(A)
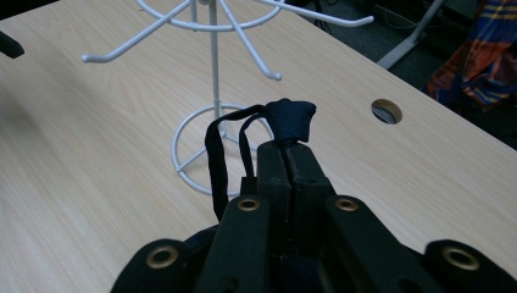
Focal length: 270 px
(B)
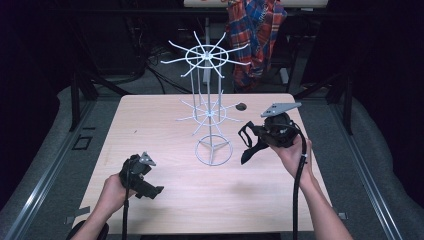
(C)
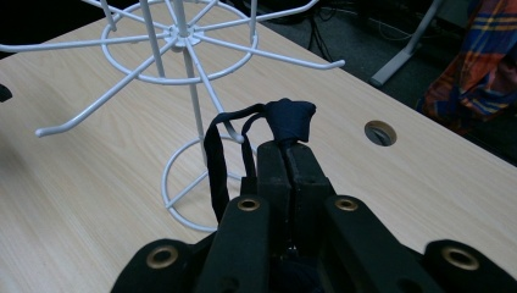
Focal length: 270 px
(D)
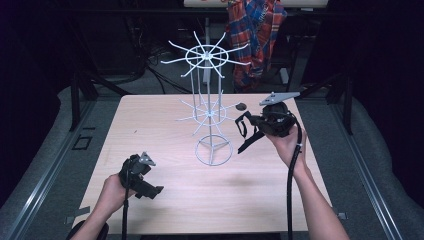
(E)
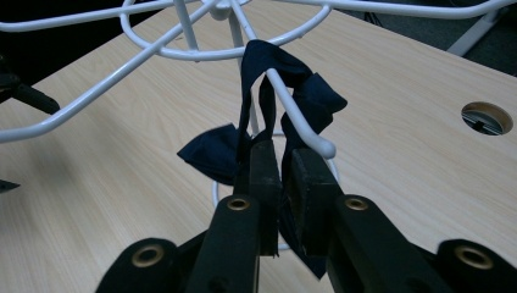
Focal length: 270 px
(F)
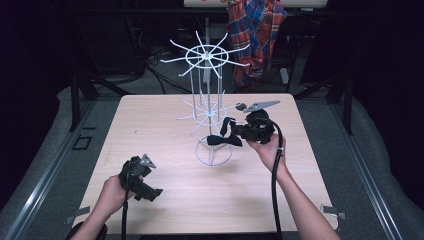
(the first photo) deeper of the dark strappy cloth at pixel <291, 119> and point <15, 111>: point <15, 111>
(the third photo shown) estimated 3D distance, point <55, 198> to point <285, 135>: 33.4 cm
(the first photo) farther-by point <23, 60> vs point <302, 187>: 31.2 cm
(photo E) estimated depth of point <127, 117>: 37.0 cm
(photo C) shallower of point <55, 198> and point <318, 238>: point <318, 238>
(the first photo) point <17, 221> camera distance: 27.8 cm
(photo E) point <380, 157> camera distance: 29.2 cm
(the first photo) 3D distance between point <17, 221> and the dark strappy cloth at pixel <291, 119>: 32.7 cm
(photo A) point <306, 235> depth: 8.2 cm
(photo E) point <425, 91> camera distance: 33.4 cm
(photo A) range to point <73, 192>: 29.8 cm
